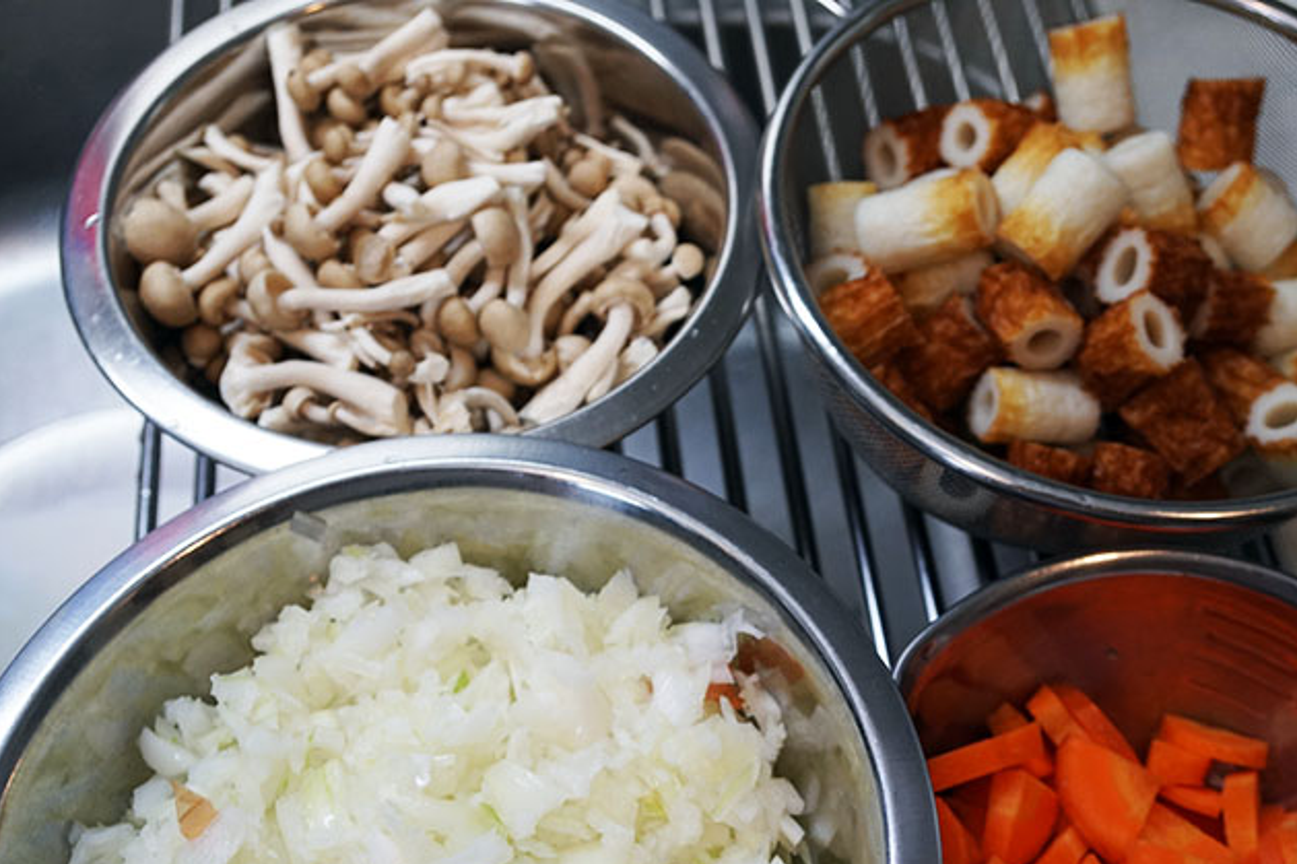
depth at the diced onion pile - 34.7 cm
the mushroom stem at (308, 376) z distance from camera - 45.2 cm
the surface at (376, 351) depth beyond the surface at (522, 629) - 7.1 cm
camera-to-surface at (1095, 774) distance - 40.3 cm
